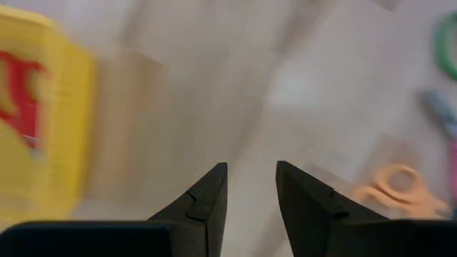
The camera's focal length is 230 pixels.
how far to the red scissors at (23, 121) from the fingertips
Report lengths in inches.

7.6 in.

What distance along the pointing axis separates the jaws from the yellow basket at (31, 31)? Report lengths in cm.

6.7 cm.

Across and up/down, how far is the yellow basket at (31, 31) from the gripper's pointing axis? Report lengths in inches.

Left 5.6 in, then up 2.6 in.

